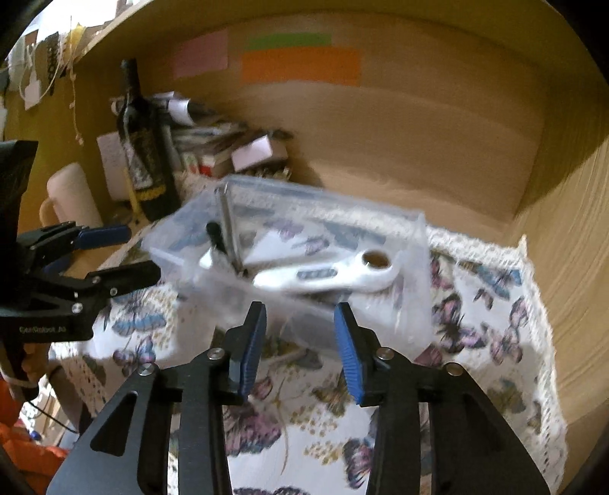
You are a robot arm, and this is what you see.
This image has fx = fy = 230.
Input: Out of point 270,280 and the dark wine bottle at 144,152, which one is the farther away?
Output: the dark wine bottle at 144,152
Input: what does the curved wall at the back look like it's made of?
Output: wood
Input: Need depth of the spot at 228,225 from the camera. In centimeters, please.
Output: 22.1 centimeters
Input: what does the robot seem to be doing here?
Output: reaching for a container or its contents
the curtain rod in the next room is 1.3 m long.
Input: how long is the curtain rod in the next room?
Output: 1.3 m
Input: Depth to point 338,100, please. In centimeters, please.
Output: 30.8 centimeters
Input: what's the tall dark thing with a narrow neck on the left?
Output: it's a dark bottle, like a wine bottle.
